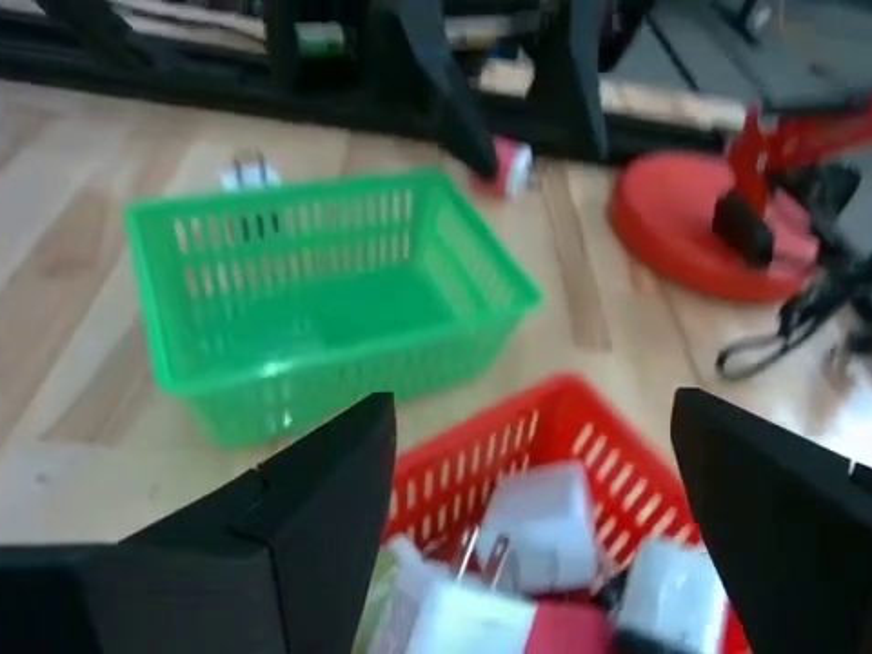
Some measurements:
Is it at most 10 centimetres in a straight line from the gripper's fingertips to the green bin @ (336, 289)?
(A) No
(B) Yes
(A)

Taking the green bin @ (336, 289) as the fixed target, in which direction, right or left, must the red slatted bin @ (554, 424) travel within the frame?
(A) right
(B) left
(B)

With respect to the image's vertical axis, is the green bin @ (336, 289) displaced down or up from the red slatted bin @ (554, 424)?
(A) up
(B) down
(A)

